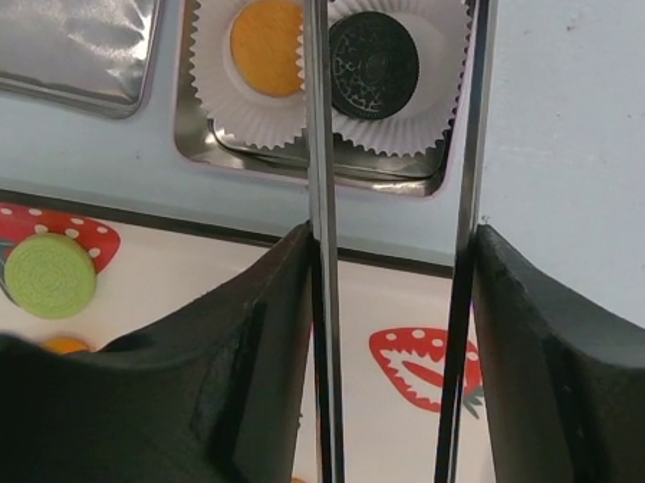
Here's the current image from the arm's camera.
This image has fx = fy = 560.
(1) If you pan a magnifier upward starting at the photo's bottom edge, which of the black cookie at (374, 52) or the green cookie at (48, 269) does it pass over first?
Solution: the green cookie
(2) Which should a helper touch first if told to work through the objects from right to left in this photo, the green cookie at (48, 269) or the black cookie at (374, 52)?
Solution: the black cookie
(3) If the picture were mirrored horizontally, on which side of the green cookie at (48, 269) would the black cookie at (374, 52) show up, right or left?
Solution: left
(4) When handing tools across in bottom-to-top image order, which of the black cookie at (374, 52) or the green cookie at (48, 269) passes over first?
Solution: the green cookie
